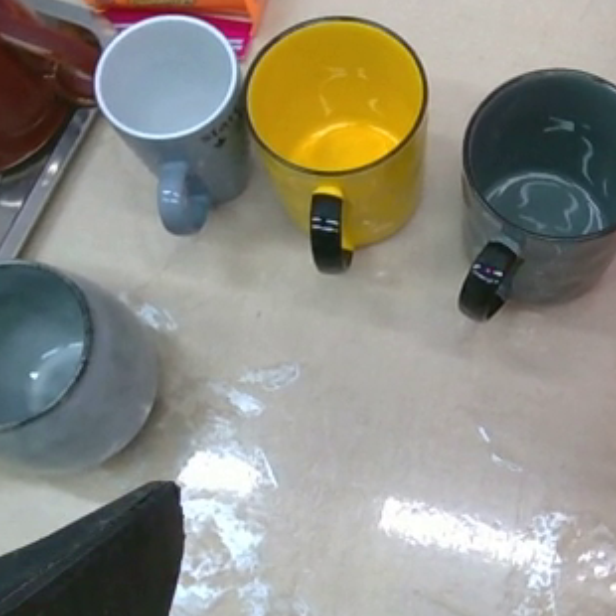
- What's the blue-grey mug @ [167, 76]'s width? A rough figure will do.
- 6 cm
- how long is the blue-grey mug @ [167, 76] actually, not in the image
A rough figure will do.
- 10 cm
- the depth at the dark grey mug @ [561, 154]? A rough figure will do.
- 41 cm
